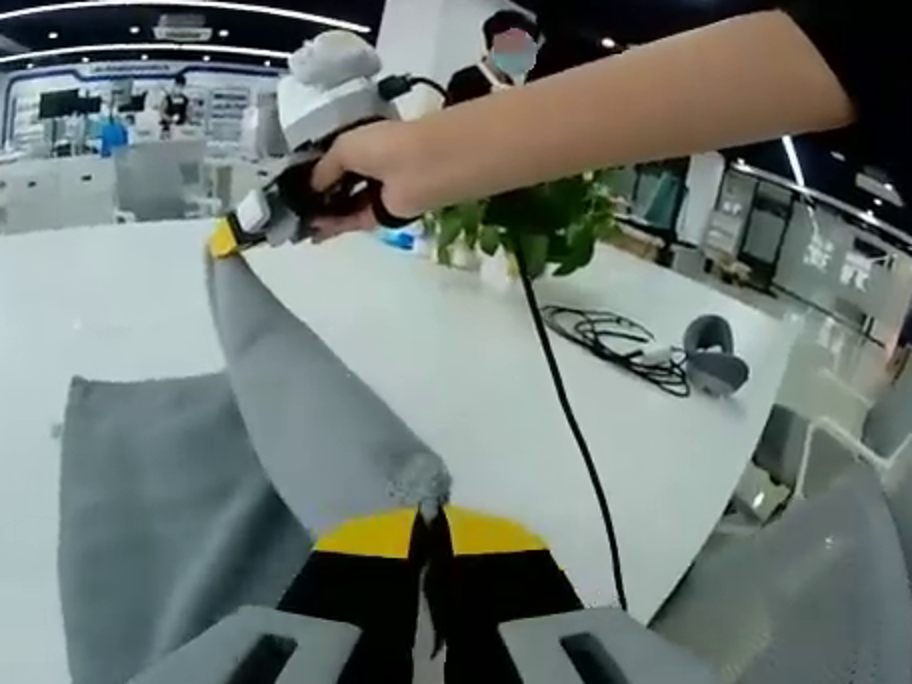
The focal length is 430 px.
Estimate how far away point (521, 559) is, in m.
0.083
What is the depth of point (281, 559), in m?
0.231
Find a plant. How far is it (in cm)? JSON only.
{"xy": [557, 219], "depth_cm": 72.0}
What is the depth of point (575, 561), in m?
0.277
